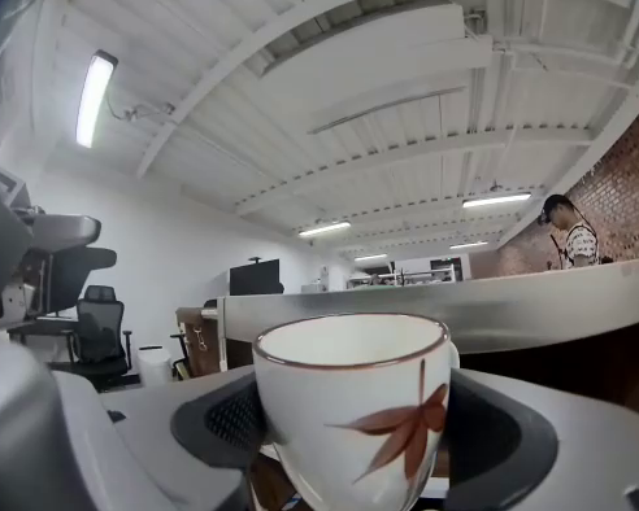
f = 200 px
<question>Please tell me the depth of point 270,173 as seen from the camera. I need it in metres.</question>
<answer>Looks like 2.979 m.</answer>
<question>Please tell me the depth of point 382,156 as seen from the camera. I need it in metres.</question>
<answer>Looks like 2.484 m.</answer>
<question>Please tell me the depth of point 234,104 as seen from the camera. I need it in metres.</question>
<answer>Looks like 1.735 m.</answer>
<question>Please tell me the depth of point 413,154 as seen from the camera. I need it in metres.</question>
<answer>Looks like 2.279 m.</answer>
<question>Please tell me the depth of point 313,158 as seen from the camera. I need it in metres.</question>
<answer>Looks like 2.691 m.</answer>
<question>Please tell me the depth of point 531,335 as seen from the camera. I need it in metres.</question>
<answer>Looks like 0.116 m.</answer>
